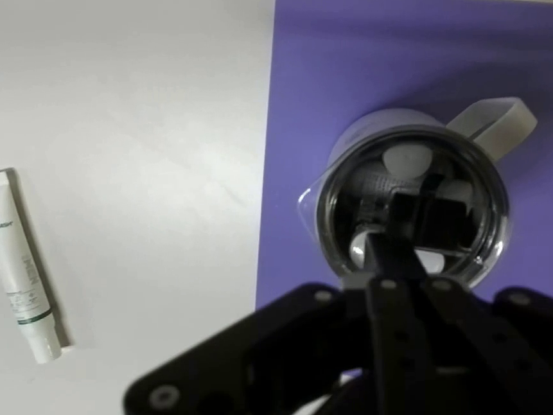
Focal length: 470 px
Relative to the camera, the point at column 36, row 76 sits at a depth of 12.6in.
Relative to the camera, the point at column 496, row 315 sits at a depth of 4.2in.
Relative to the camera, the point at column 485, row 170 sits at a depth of 7.8in.
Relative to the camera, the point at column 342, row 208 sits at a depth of 8.5in.
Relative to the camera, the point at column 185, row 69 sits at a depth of 11.9in.
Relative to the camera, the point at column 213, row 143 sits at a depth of 12.3in.
